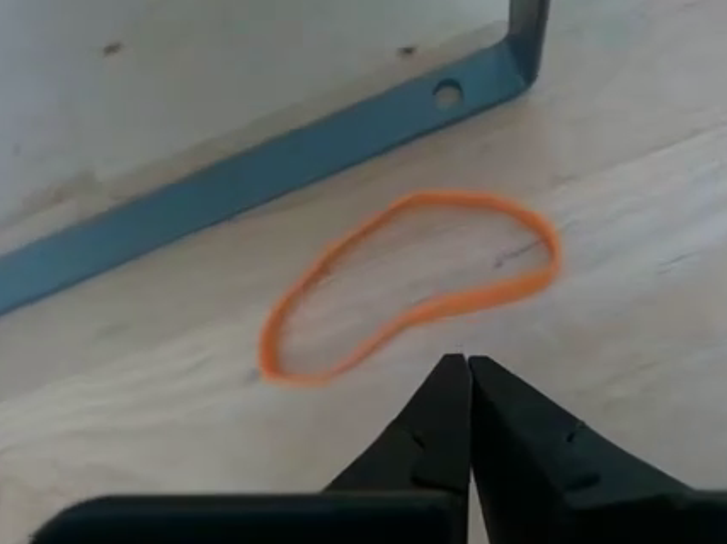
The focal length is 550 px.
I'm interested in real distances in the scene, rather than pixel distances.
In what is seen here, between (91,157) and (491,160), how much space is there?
0.372ft

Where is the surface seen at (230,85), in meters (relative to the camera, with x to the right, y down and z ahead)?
(-0.036, -0.052, 0.157)

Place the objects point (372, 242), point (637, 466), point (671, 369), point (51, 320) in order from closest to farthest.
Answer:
point (637, 466) → point (671, 369) → point (372, 242) → point (51, 320)

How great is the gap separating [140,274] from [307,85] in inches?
2.70

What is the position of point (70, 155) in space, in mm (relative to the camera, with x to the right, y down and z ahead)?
(-84, -34, 167)

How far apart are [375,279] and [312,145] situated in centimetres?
4.0

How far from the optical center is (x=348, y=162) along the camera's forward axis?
0.14 m

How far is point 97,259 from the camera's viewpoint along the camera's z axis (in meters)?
0.15

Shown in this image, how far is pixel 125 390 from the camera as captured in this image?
0.15 metres

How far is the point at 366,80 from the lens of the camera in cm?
14.7

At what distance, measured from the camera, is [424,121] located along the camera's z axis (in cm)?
14.0

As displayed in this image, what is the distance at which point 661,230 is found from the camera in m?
0.12

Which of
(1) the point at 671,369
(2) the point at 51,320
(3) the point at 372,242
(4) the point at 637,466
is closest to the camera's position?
(4) the point at 637,466

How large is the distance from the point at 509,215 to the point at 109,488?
0.13 metres

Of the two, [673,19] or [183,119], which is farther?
[183,119]

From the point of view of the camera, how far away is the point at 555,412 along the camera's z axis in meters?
0.08

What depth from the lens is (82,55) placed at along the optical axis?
17.1 centimetres

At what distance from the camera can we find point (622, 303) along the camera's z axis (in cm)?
12.4

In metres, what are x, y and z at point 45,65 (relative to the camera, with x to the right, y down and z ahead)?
(-0.094, -0.062, 0.174)

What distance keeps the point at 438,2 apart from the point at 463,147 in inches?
1.60

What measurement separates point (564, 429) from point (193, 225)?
112mm

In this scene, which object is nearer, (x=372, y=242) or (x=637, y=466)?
(x=637, y=466)

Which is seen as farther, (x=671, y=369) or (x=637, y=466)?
(x=671, y=369)
